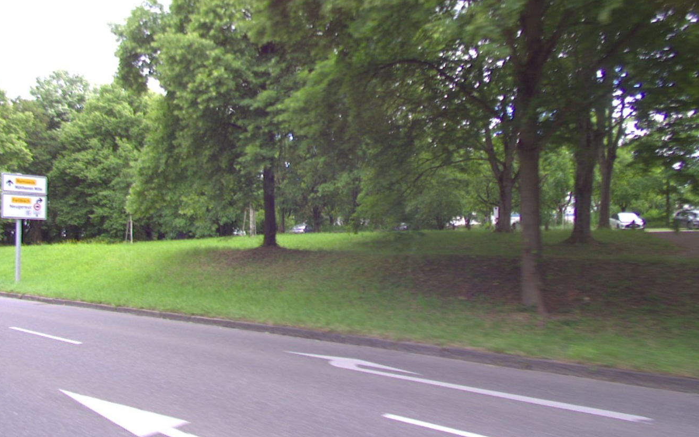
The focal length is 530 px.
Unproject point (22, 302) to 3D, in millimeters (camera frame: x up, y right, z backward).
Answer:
(-2370, -9588, -14508)

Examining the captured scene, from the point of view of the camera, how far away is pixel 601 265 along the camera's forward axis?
38.9 feet

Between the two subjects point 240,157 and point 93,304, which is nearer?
point 93,304

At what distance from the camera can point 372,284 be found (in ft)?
43.6

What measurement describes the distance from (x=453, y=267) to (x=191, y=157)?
488 inches

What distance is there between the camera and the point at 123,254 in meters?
23.0

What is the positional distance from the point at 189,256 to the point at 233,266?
3459 mm

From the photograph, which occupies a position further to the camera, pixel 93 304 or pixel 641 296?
pixel 93 304

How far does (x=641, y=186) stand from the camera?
61721 millimetres

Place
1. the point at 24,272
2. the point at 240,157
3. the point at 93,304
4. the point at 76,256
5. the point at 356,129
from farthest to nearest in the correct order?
the point at 76,256 → the point at 24,272 → the point at 240,157 → the point at 93,304 → the point at 356,129

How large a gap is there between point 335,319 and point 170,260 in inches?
495

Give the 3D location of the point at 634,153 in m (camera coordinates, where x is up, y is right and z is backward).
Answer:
(1.26, 5.72, -11.34)

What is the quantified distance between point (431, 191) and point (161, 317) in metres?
25.3

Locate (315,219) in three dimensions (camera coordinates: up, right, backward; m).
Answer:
(-0.07, -3.28, -49.18)

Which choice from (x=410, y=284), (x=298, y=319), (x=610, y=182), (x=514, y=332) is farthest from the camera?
(x=610, y=182)

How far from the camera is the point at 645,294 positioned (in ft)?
33.8

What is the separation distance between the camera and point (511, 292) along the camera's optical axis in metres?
11.4

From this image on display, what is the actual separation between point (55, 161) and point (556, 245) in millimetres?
49529

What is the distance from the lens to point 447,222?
36969 millimetres

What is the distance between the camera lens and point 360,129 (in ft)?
38.8

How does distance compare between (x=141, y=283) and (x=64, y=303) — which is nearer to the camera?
(x=64, y=303)

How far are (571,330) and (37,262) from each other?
980 inches

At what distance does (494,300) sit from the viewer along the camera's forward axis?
11.1 m
